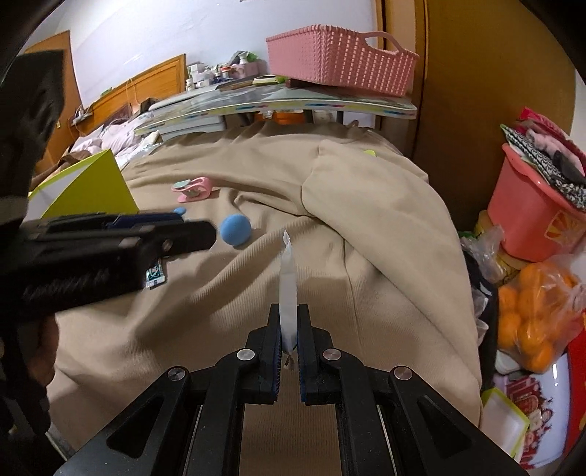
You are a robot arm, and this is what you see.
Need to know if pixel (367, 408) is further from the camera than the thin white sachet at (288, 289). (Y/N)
N
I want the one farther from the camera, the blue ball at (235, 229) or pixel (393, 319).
the blue ball at (235, 229)
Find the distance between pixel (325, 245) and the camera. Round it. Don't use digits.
eighteen centimetres
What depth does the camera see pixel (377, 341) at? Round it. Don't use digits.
twelve centimetres
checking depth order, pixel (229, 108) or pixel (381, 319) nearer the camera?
pixel (381, 319)
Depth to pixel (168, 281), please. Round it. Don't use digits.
seventeen centimetres
